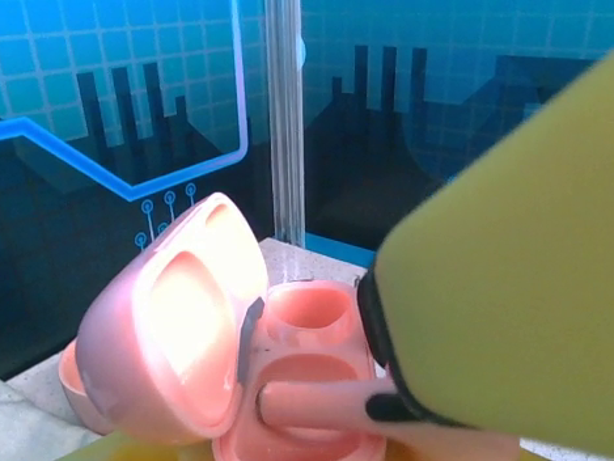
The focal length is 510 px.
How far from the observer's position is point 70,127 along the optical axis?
1.777 ft

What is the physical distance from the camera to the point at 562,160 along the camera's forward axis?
0.103 feet

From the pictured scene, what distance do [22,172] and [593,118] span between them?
572mm

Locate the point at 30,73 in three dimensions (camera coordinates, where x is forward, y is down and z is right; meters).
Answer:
(0.497, -0.154, -0.272)

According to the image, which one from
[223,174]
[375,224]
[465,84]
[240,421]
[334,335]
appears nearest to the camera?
[240,421]

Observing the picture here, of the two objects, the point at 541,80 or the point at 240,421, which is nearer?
the point at 240,421

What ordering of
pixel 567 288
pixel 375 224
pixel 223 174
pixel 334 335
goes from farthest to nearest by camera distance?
pixel 375 224 > pixel 223 174 > pixel 334 335 > pixel 567 288

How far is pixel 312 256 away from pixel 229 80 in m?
0.282

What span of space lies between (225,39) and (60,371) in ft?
1.538

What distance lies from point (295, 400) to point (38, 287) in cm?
56.9

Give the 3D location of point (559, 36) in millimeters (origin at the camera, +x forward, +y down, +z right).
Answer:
(558, -212, 276)

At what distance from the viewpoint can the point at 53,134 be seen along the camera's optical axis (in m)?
0.528

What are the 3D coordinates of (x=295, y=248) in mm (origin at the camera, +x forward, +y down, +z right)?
(808, 28, -19)

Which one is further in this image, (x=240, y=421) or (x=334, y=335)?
(x=334, y=335)

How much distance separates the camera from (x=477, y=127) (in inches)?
25.46

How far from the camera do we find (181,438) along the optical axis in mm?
57

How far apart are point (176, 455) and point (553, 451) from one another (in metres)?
0.470

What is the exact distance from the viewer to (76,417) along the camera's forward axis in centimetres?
43.6

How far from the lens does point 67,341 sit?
0.594m

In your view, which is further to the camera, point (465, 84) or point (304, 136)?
point (304, 136)

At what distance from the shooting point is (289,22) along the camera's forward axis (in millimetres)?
731

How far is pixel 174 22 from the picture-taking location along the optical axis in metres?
0.618

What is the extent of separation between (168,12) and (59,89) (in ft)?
0.555
